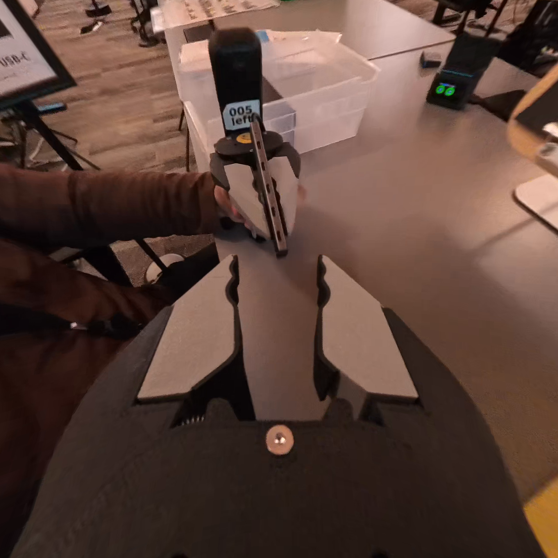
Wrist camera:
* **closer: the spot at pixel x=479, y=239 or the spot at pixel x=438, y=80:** spot at pixel x=479, y=239
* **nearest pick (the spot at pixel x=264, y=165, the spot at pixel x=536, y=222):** spot at pixel x=264, y=165
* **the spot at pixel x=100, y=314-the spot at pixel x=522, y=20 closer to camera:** spot at pixel x=100, y=314
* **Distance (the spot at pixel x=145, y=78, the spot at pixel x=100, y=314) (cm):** 319.3
